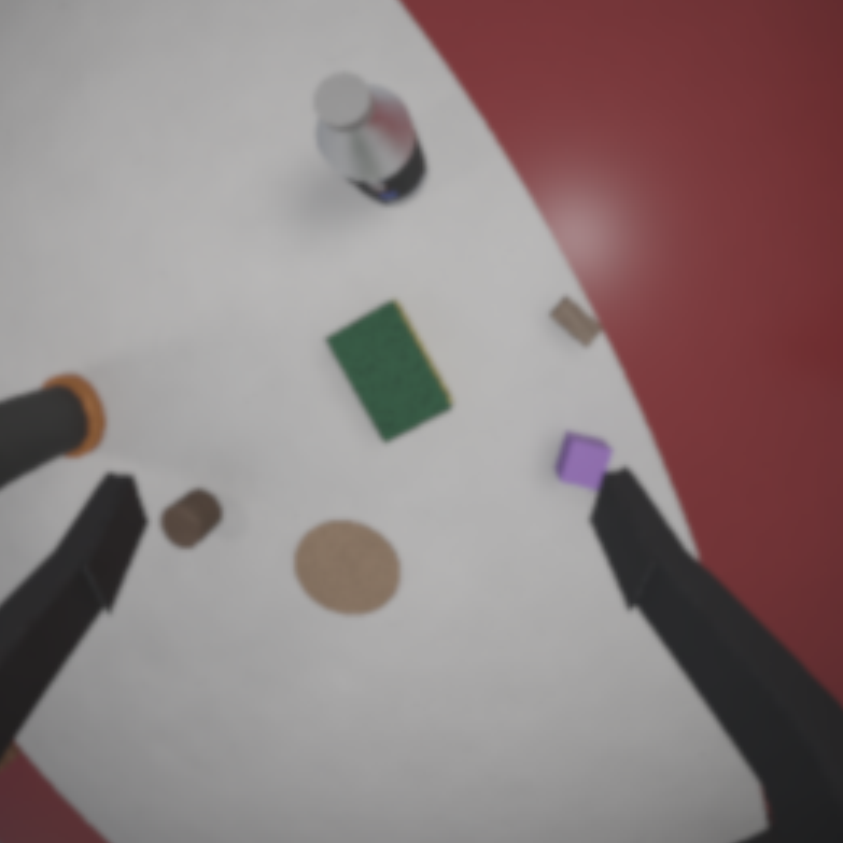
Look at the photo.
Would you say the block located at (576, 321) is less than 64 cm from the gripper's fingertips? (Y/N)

Y.

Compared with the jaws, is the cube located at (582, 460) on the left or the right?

right

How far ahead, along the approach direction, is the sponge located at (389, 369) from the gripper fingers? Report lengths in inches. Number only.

10.9

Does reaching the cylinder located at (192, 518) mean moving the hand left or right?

left

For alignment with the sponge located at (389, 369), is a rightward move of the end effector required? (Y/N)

Y.

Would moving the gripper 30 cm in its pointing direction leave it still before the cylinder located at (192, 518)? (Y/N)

N.

